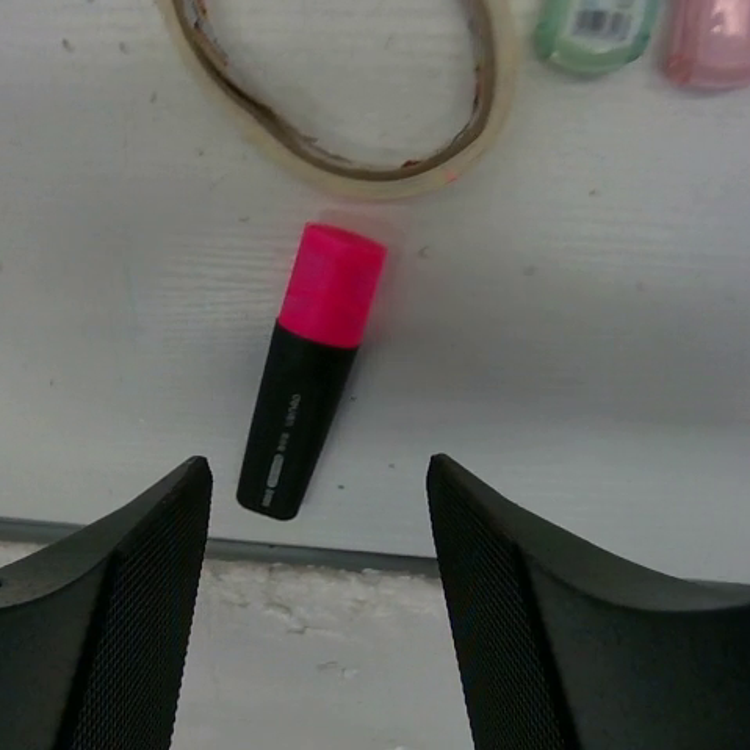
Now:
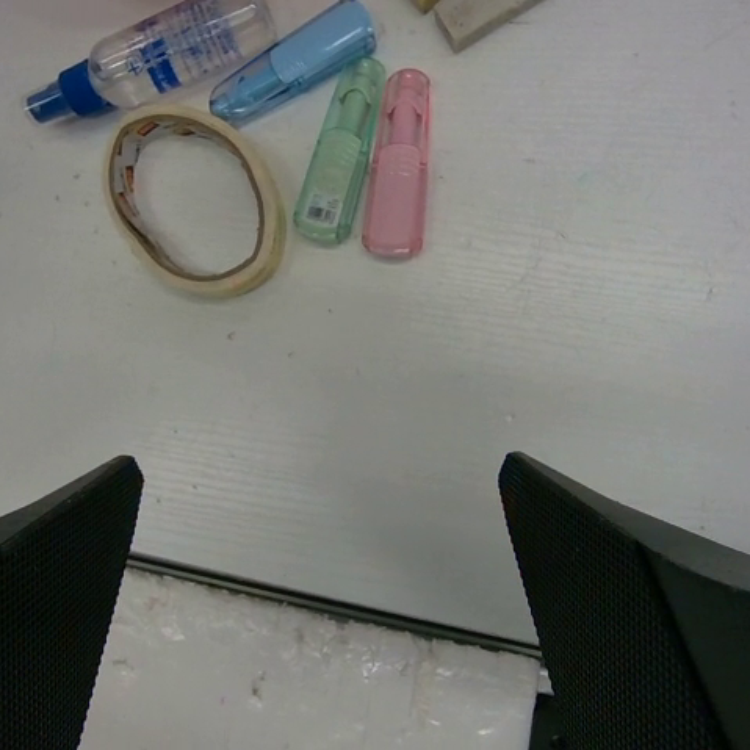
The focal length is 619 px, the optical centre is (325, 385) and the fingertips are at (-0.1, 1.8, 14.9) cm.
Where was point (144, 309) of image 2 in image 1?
[270, 229]
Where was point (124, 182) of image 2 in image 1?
[195, 5]
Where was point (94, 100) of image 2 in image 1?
out of view
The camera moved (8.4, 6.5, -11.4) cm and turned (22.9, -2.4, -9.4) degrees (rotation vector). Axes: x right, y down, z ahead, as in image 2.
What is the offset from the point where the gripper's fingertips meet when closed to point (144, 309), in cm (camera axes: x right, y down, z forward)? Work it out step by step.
Match in image 1: (270, 229)
Lens distortion: small
Without the rotation = (270, 229) rotated by (-22.9, 2.4, 9.4) degrees = (303, 475)
Shift in y = 475 - 309 = 166 px
Pixels from centre = 475 - 385 = 90 px
Depth = (focal length × move down - pixels from centre × move ahead) / shift = (619 × 6.5 - 90 × (-11.4)) / 166 = (4023.5 - (-1026)) / 166 = 5049.5 / 166 = 30.4 cm
Right of the camera = (x - centre x) × depth / focal length = (144 - 325) × 30.4 / 619 = -8.9 cm
Down from the camera = (y - centre y) × depth / focal length = (309 - 385) × 30.4 / 619 = -3.7 cm
Offset = (right, down, depth) - fingertips = (-8.9, -3.7, 30.4) - (-0.1, 1.8, 14.9) = (-8.8, -5.5, 15.5) cm
Between the fingers? no
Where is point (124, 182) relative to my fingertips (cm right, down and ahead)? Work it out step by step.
Match in image 1: (195, 5)
Lens distortion: small
Without the rotation = (195, 5) rotated by (-22.9, 2.4, 9.4) degrees = (274, 280)
Shift in x = 274 - 124 = 150 px
Pixels from centre = 274 - 325 = -51 px
Depth = (focal length × move right - pixels from centre × move ahead) / shift = (619 × 8.4 - (-51) × (-11.4)) / 150 = (5199.6 - 581.4) / 150 = 4618.2 / 150 = 30.8 cm
Right of the camera = (x - centre x) × depth / focal length = (124 - 325) × 30.8 / 619 = -10.0 cm
Down from the camera = (y - centre y) × depth / focal length = (182 - 385) × 30.8 / 619 = -10.1 cm
Offset = (right, down, depth) - fingertips = (-10.0, -10.1, 30.8) - (-0.1, 1.8, 14.9) = (-9.9, -11.9, 15.9) cm
Between the fingers? no
